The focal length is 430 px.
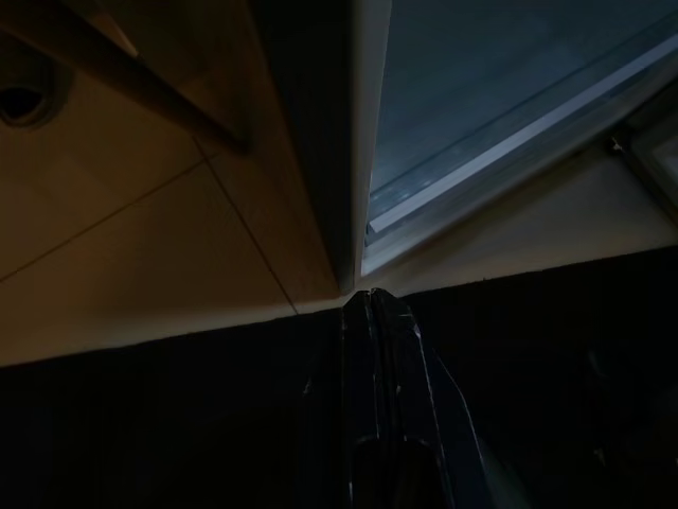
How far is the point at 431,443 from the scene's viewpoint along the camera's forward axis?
0.065m

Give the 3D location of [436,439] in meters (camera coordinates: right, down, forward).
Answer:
(0.015, 0.029, 0.065)

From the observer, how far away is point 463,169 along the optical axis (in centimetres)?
39.2

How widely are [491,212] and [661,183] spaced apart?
0.857 ft

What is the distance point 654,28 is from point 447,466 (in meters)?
0.536

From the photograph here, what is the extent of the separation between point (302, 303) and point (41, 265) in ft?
1.599

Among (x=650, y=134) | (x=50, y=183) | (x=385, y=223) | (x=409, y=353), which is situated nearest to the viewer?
(x=409, y=353)

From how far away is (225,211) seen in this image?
2.367ft

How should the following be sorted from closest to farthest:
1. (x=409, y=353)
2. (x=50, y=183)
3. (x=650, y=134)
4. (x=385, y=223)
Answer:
(x=409, y=353), (x=385, y=223), (x=650, y=134), (x=50, y=183)

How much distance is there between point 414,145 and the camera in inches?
16.43

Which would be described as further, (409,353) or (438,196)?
(438,196)

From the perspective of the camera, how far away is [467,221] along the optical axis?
2.249 ft

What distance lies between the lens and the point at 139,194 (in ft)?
2.467

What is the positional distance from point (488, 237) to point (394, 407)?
25.78 inches

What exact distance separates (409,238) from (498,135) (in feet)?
0.712

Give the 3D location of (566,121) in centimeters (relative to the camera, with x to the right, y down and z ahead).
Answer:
(22.0, -13.3, 41.0)

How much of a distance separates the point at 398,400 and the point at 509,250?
65.9 cm

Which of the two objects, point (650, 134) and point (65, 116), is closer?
point (650, 134)

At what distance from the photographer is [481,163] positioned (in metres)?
0.392

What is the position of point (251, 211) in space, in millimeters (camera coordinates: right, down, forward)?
(-155, -76, 716)

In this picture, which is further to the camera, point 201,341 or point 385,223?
point 201,341

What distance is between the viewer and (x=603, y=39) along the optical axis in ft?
1.404

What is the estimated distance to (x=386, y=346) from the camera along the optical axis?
81 mm
